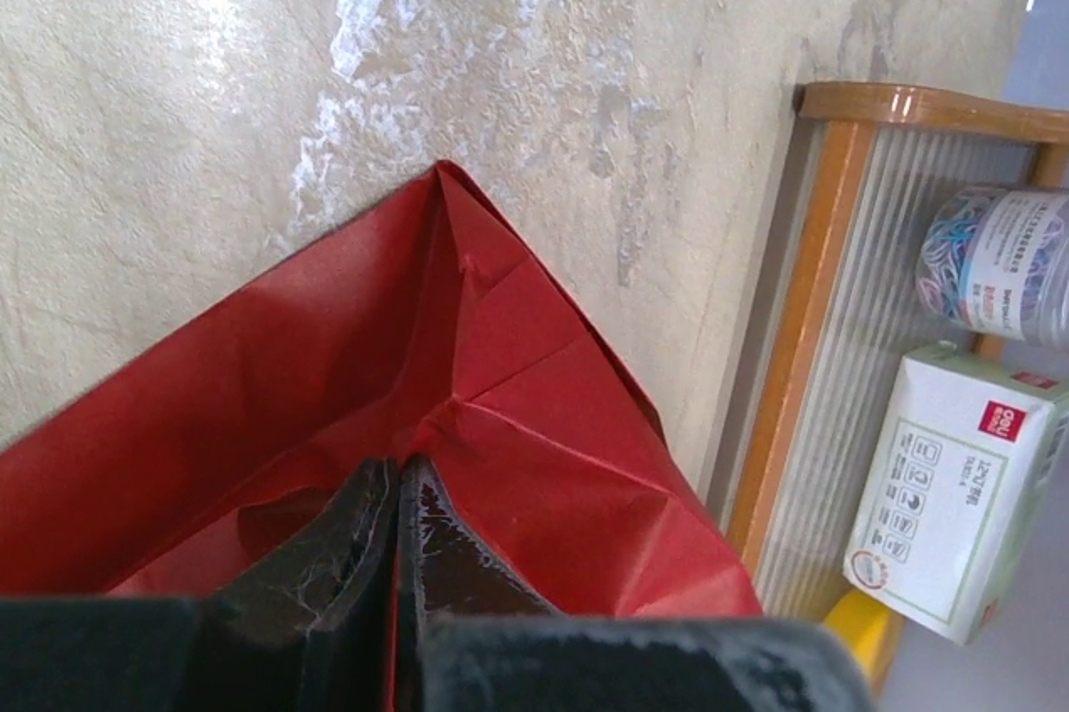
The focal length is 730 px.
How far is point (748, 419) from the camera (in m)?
0.268
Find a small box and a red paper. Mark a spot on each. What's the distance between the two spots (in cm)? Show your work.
Small box: at (978, 414), depth ~ 28.0 cm
Red paper: at (408, 344), depth ~ 18.6 cm
Offset across the image ~ 22.1 cm
Depth offset = 28.0 - 18.6 = 9.4 cm
Straight-line distance = sqrt(offset across the image**2 + depth offset**2) = sqrt(22.1**2 + 9.4**2) = 24.0 cm
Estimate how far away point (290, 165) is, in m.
0.157
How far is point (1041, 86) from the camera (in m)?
0.333
